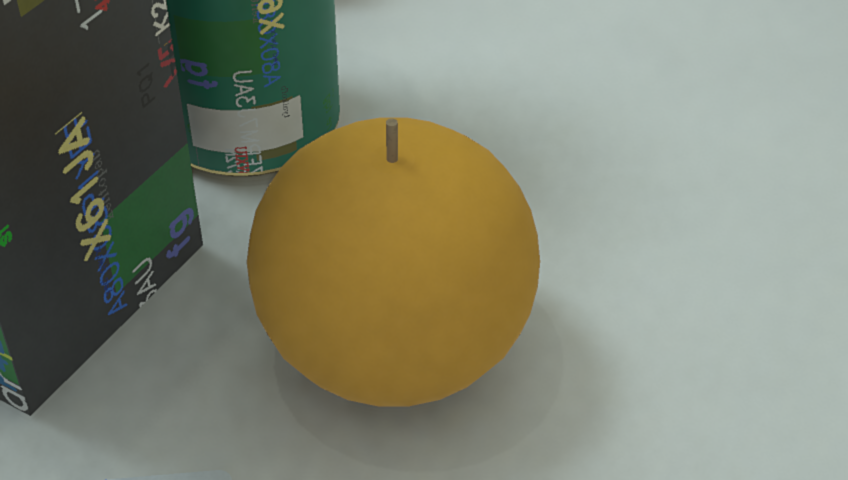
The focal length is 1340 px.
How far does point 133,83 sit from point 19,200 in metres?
0.039

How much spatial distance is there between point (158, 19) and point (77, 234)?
0.052 metres

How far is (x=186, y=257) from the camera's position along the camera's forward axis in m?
0.349

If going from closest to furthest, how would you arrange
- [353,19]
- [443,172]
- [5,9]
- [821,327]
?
1. [5,9]
2. [443,172]
3. [821,327]
4. [353,19]

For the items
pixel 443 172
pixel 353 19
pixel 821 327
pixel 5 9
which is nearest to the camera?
pixel 5 9

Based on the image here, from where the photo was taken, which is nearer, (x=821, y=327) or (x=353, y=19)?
(x=821, y=327)

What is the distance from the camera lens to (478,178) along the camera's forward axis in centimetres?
28.8

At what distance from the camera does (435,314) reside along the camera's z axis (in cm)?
27.8

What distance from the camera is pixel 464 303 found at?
280 mm

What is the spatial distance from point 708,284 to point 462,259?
0.094 m

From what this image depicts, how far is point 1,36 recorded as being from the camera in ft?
0.847

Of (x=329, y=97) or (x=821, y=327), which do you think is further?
(x=329, y=97)

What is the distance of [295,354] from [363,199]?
3.9 centimetres

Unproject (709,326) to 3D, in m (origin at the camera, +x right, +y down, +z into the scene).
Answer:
(0.072, 0.022, 0.335)

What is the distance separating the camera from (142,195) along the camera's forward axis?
32.1 centimetres

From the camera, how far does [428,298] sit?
0.276m

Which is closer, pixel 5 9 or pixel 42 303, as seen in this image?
pixel 5 9

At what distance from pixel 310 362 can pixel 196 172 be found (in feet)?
0.346

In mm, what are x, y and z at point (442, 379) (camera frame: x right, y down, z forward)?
(4, 30, 289)

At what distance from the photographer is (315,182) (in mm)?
286

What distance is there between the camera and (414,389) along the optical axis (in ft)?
0.950

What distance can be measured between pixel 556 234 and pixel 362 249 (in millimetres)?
96

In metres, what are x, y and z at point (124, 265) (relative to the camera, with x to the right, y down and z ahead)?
(-0.073, 0.006, 0.325)
